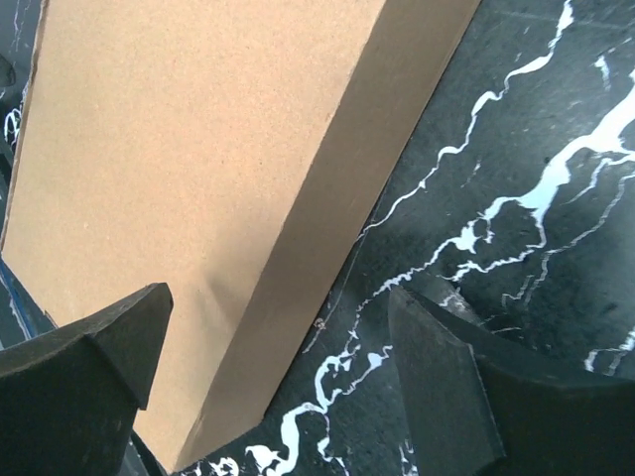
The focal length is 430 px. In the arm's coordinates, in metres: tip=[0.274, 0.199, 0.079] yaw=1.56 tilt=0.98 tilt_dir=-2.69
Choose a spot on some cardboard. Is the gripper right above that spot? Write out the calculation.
Cardboard: at (222, 113)
Going straight down, the gripper lands at: (354, 276)
Error right in the picture ≈ -0.023 m
Error up in the picture ≈ 0.065 m
Picture right, in the arm's axes = (cos(yaw), sin(yaw)) = (cos(1.56), sin(1.56)) = (0.011, 1.000)
Picture up, in the arm's axes = (-sin(yaw), cos(yaw)) = (-1.000, 0.011)
Move = error right · picture right + error up · picture up = -0.023 · (0.011, 1.000) + 0.065 · (-1.000, 0.011) = (-0.065, -0.022) m
Goal = tip + move = (0.274, 0.199) + (-0.065, -0.022) = (0.209, 0.177) m
Length of the move = √((-0.065)² + (-0.022)²) = 0.069 m
Lined up (within 0.02 m)? 0.069 ≥ 0.02, so no
